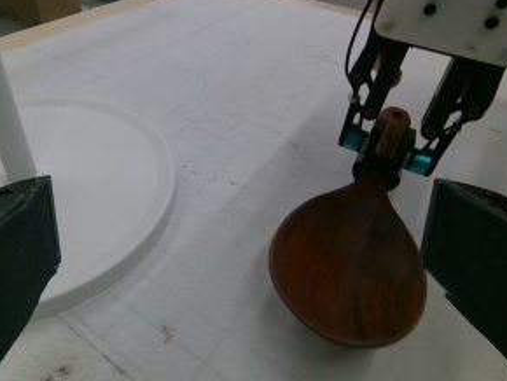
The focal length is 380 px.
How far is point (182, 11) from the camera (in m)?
0.590
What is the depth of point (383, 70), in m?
0.218
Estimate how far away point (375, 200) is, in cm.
21.5
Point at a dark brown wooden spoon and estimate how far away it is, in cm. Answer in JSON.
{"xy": [343, 257], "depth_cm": 18.9}
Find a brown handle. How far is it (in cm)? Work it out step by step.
Location: (395, 117)
Endpoints: (390, 158), (396, 106)
Size in pixels = sqrt((396 - 390)^2 + (158 - 106)^2) = 52 px
True size: about 3.4 cm
Depth = focal length * true size / size in pixels = 380 * 3.4 / 52 = 24.8 cm
